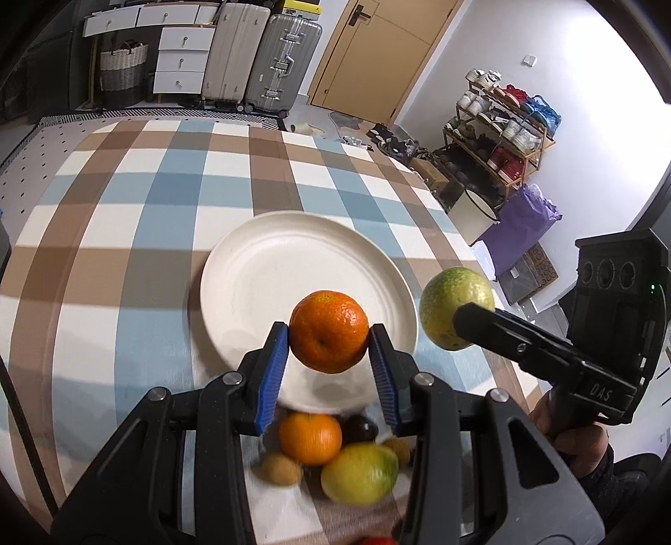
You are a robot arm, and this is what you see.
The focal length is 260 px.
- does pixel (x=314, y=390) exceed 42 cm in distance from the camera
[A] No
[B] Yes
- A
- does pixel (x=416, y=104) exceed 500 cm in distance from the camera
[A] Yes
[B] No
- B
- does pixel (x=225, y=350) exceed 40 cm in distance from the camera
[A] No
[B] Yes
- A
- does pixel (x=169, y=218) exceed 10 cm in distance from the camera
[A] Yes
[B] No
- A
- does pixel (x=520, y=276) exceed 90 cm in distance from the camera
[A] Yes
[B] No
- A
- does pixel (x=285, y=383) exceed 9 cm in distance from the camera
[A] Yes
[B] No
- A
